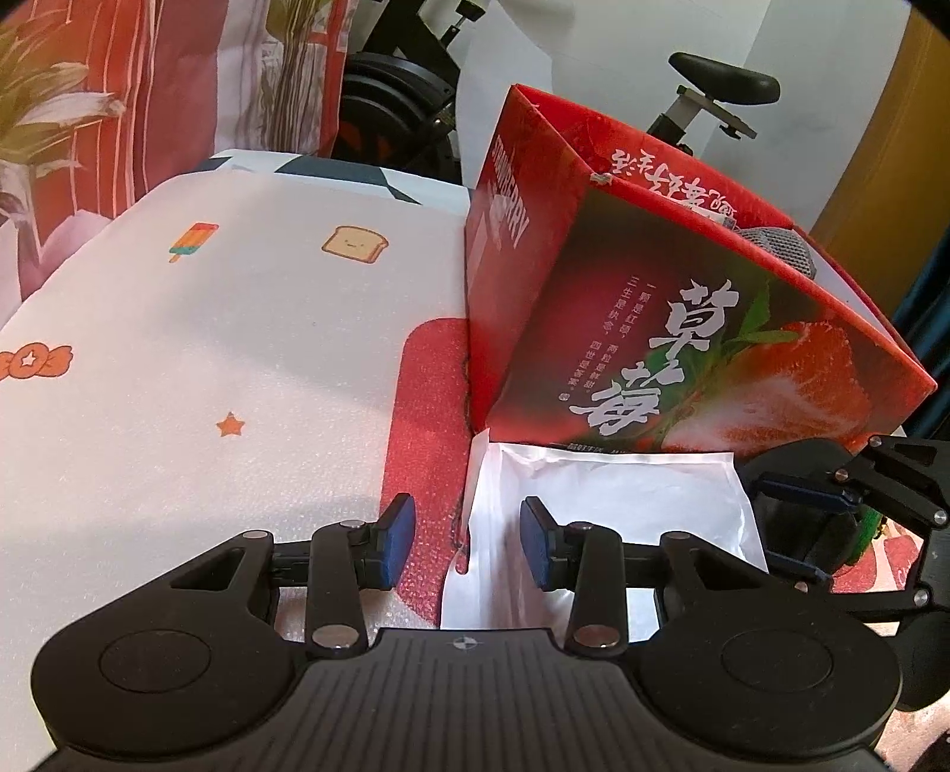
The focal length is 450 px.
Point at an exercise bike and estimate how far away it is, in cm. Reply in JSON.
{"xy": [712, 95], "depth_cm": 64.4}
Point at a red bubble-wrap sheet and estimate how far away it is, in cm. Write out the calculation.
Location: (425, 415)
Edges: (385, 462), (464, 474)
Size in pixels = √((464 - 385)² + (474 - 462)²) = 80 px
Actual size ≈ 3.5 cm
Depth = focal length · actual size / size in pixels = 450 · 3.5 / 80 = 19.7 cm
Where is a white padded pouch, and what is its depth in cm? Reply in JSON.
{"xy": [600, 510], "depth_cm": 17.2}
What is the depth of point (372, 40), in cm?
62.8
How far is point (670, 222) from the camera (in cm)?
12.1
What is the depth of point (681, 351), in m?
0.16
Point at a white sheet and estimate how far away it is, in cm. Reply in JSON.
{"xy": [208, 356], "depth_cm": 19.0}
